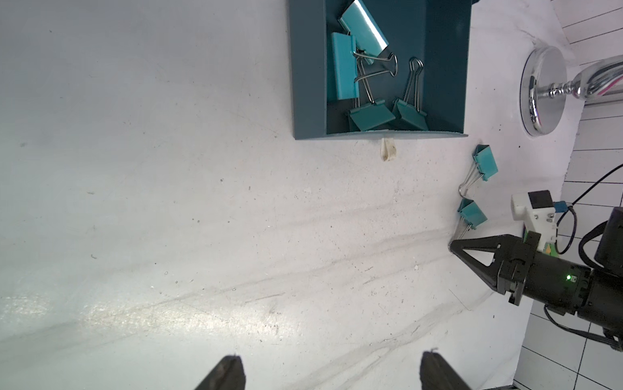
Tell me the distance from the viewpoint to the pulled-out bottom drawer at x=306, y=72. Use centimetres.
Close to 23.0 centimetres.
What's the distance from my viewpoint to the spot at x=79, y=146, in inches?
Around 7.4 inches.
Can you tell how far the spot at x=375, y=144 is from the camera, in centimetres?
31.9 centimetres from the camera.
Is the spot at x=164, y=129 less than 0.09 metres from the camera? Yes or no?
No
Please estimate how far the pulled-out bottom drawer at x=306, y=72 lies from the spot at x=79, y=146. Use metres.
I get 0.168 metres.
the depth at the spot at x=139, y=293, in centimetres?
Looks like 20.9 centimetres.
